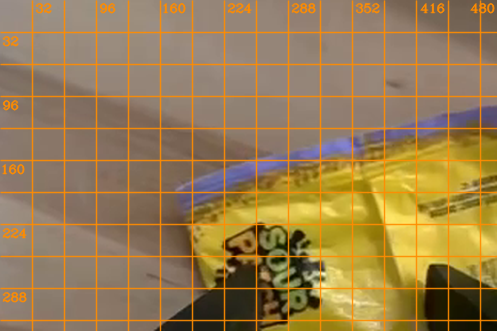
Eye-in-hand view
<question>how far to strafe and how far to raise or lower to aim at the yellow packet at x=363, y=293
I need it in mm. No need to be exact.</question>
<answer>Approximately 3 millimeters to the right and 2 millimeters down.</answer>
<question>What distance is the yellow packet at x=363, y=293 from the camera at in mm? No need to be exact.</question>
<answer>I'd estimate 110 millimeters.</answer>
